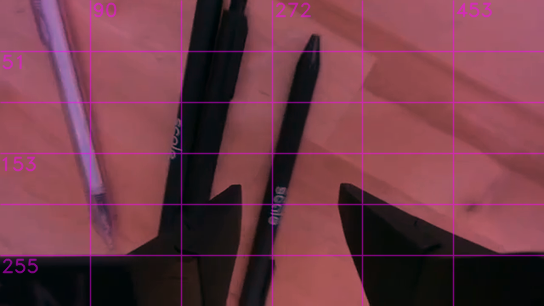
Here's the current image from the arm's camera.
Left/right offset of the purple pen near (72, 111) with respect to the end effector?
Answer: 9.6 centimeters left.
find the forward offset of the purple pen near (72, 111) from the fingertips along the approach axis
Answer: ~2.1 centimeters.
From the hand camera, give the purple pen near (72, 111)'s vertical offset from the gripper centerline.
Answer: 3.1 centimeters up.
